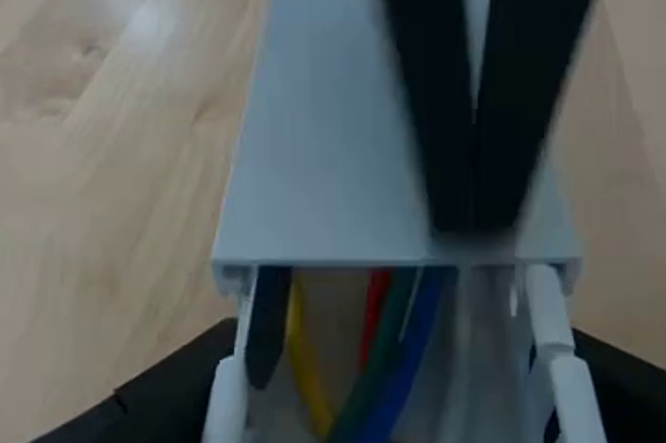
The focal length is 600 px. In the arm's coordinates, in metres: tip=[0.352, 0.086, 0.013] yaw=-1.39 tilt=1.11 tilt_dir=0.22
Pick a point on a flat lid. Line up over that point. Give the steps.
Flat lid: pixel (338, 143)
Going straight down, the gripper lands at: (396, 344)
Gap right in the picture ≈ -0.008 m
Gap up in the picture ≈ 0.019 m
Picture right, in the arm's axes = (cos(yaw), sin(yaw)) = (cos(-1.39), sin(-1.39)) = (0.180, -0.984)
Picture up, in the arm's axes = (-sin(yaw), cos(yaw)) = (0.984, 0.180)
Move = gap right * picture right + gap up * picture up = -0.008 * (0.180, -0.984) + 0.019 * (0.984, 0.180) = (0.017, 0.011) m
Goal = tip + move = (0.352, 0.086) + (0.017, 0.011) = (0.369, 0.097) m
Length of the move = sqrt(0.017^2 + 0.011^2) = 0.02025 m
Lined up before the move (within 0.02 m)? 0.02025 >= 0.02, so no
